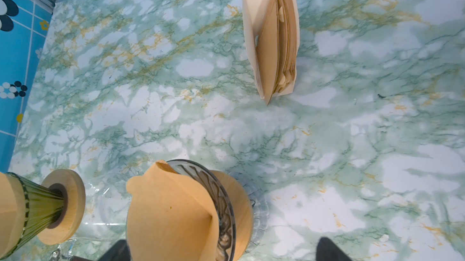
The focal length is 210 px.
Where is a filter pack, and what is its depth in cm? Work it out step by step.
Pixel: (273, 38)
Edges: (244, 39), (299, 33)
Size in pixels = √((299 − 244)² + (39 − 33)²) = 55 px
Actual size ≈ 7.1 cm
Depth = focal length × actual size / size in pixels = 210 × 7.1 / 55 = 27.1 cm
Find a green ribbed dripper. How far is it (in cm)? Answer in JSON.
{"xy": [37, 204], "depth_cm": 26.4}
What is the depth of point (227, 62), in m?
0.399
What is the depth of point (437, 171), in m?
0.257
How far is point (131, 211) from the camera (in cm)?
19.8
